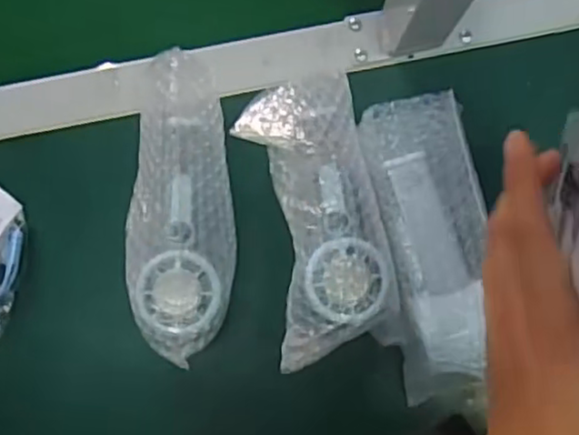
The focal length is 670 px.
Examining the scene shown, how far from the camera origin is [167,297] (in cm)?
44.5

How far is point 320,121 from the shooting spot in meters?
0.45

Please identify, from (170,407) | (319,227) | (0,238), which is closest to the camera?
(319,227)

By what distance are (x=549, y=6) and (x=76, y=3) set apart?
1.317ft

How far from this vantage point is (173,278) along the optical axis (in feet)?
1.47

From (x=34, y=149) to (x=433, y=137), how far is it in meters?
0.29

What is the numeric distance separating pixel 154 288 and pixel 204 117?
120mm

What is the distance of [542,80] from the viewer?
504mm

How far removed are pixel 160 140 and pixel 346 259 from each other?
0.14 m

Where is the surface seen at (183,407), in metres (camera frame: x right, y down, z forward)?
(-0.092, 0.163, 0.574)

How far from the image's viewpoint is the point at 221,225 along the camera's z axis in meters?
0.46

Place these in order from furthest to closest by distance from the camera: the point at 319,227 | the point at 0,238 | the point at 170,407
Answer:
the point at 170,407 > the point at 0,238 > the point at 319,227

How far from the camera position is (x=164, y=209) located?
0.44m

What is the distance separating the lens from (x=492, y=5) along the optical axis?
518mm

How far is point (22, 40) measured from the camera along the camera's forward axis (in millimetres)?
610

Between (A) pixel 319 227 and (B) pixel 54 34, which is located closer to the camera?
(A) pixel 319 227

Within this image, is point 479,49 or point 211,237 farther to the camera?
point 479,49

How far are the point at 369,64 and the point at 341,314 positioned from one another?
0.20m

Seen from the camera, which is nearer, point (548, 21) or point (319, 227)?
point (319, 227)

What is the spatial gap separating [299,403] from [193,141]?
0.937 feet

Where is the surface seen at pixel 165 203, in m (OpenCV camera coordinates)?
(-0.081, -0.009, 0.438)

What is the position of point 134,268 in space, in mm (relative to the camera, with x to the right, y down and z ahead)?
(-105, 35, 452)

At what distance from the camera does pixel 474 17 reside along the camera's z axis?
1.702 feet
